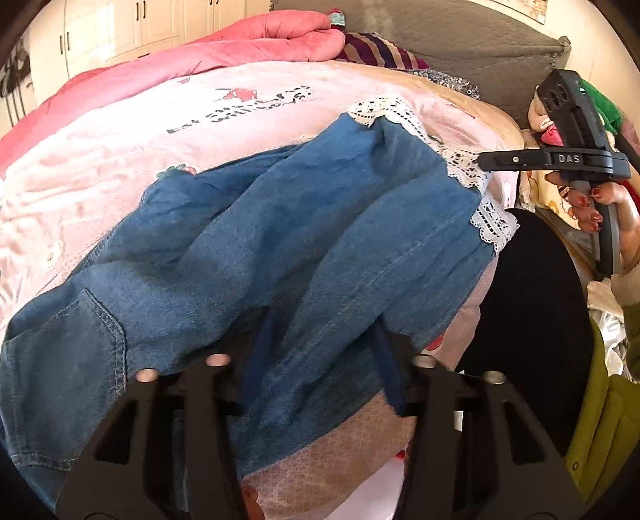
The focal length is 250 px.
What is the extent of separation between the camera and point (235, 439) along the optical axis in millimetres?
84

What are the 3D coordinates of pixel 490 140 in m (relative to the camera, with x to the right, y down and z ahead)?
(0.317, -0.214, 0.340)

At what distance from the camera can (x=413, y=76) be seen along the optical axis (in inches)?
30.21

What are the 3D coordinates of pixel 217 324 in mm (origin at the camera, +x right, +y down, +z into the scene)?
(-48, 33, 106)

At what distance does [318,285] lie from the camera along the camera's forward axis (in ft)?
0.40

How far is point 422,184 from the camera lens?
0.16m

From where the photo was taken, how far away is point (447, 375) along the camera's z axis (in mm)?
67

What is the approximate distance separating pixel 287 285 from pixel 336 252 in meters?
0.03

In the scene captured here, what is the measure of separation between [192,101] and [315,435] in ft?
1.60

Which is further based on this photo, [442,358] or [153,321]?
[442,358]

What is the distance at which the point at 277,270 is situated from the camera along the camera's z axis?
13.2cm

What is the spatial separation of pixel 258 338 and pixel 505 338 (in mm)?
219

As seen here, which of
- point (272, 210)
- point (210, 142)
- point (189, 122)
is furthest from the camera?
point (189, 122)

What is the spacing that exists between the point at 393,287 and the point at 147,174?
25.9cm

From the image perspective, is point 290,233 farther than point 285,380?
Yes

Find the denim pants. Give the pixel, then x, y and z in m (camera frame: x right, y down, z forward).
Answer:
[280, 224], at (-0.022, -0.017, 0.137)

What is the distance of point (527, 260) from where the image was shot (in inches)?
7.40

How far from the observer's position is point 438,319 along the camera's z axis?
5.35 inches
